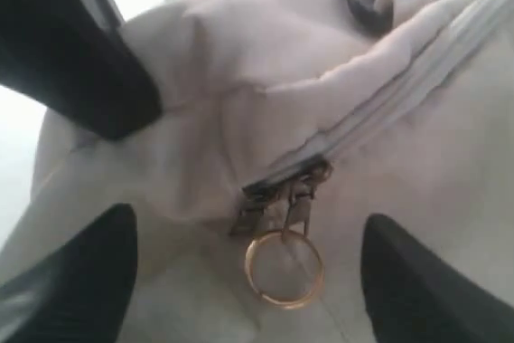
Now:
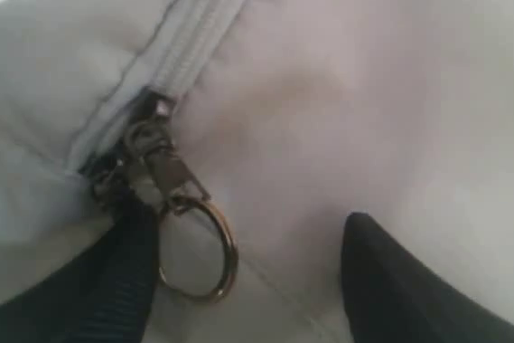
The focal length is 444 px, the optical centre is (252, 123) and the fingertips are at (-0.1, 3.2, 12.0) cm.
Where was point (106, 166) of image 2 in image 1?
[263, 192]
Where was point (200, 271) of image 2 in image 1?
[282, 285]
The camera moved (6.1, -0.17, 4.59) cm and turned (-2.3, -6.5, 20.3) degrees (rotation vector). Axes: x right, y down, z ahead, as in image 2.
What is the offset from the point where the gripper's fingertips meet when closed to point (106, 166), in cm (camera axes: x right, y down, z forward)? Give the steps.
In image 1: (263, 192)
Lens distortion: small
With the camera's turn undone = (263, 192) rotated by (2.3, 6.5, -20.3) degrees = (333, 158)
Shift in x = 333 − 106 = 227 px
Pixels from centre = 333 − 252 = 81 px
Depth = (focal length × move right − pixels from centre × move ahead) / shift = (444 × 6.1 − 81 × 4.59) / 227 = (2708.4 − 371.79) / 227 = 2336.61 / 227 = 10.3 cm
Right of the camera = (x − centre x) × depth / focal length = (106 − 252) × 10.3 / 444 = -3.4 cm
Down from the camera = (y − centre y) × depth / focal length = (166 − 123) × 10.3 / 444 = 1.0 cm
From the fingertips = (right, down, depth) − fingertips = (-3.4, 1.0, 10.3) − (-0.1, 3.2, 12.0) = (-3.3, -2.2, -1.7) cm
Between the fingers? no
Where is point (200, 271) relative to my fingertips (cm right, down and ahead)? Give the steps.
In image 1: (282, 285)
Lens distortion: small
With the camera's turn undone = (282, 285) rotated by (2.3, 6.5, -20.3) degrees = (384, 239)
Shift in x = 384 − 200 = 184 px
Pixels from centre = 384 − 252 = 132 px
Depth = (focal length × move right − pixels from centre × move ahead) / shift = (444 × 6.1 − 132 × 4.59) / 184 = (2708.4 − 605.88) / 184 = 2102.52 / 184 = 11.4 cm
Right of the camera = (x − centre x) × depth / focal length = (200 − 252) × 11.4 / 444 = -1.3 cm
Down from the camera = (y − centre y) × depth / focal length = (271 − 123) × 11.4 / 444 = 3.8 cm
From the fingertips = (right, down, depth) − fingertips = (-1.3, 3.8, 11.4) − (-0.1, 3.2, 12.0) = (-1.2, 0.6, -0.6) cm
Between the fingers? yes
